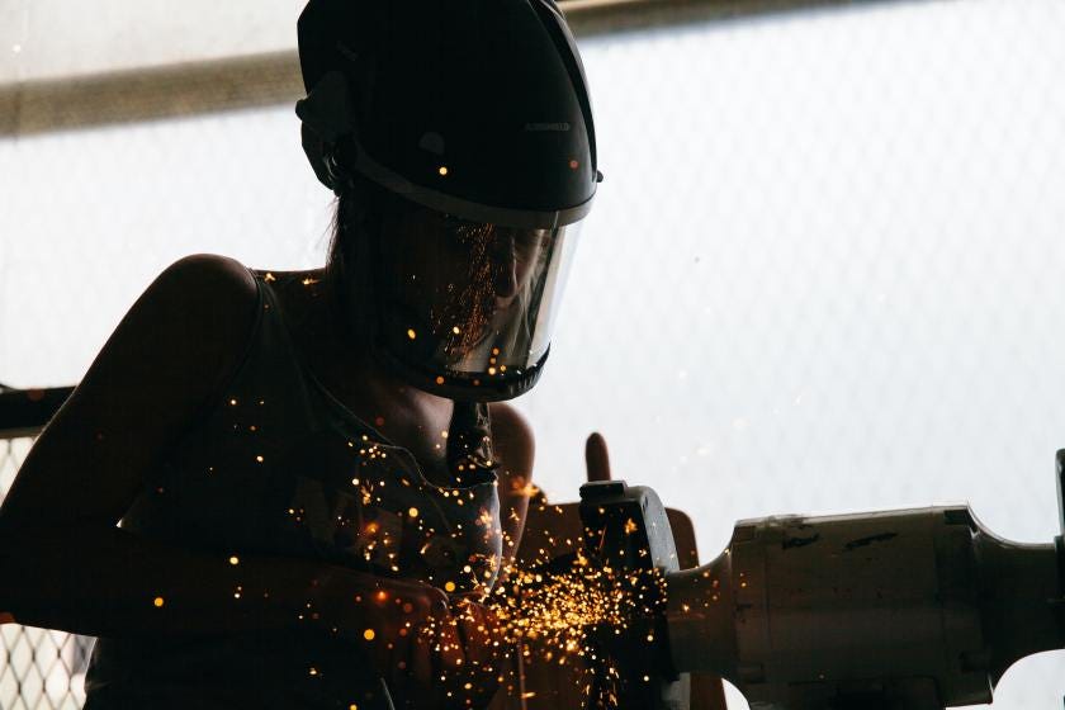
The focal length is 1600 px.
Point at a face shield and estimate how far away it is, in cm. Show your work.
Position in the image: (471, 301)
Opposite edges: (377, 298), (559, 301)
Apparent size = √((559 − 377)² + (301 − 298)²) = 182 px
Physical size ≈ 17.5 cm
Distance from the camera = focal length × physical size ÷ apparent size = 1600 × 17.5 ÷ 182 = 153.8 cm
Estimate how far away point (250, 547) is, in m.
1.49
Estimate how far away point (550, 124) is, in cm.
147.2
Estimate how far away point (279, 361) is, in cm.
151.9
